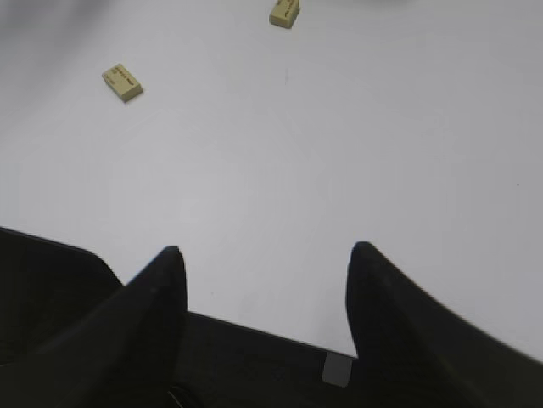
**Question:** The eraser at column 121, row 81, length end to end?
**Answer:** 1.3 in

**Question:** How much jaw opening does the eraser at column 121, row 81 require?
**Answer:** 0.9 in

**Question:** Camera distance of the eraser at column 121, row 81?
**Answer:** 14.9 in

